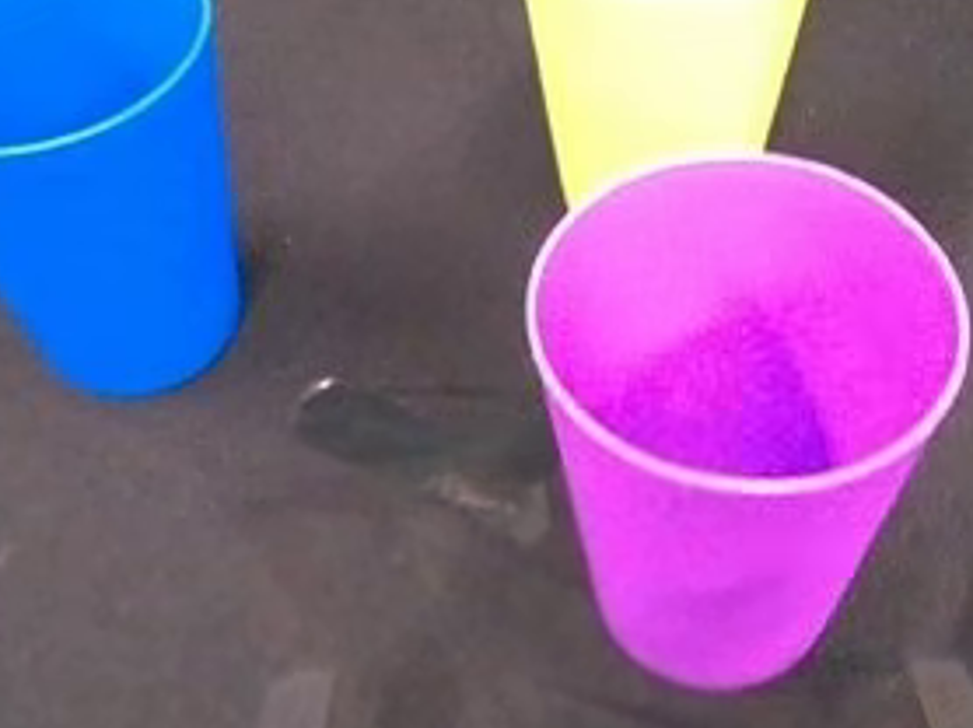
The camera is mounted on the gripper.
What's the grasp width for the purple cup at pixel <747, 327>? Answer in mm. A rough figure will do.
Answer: Approx. 59 mm
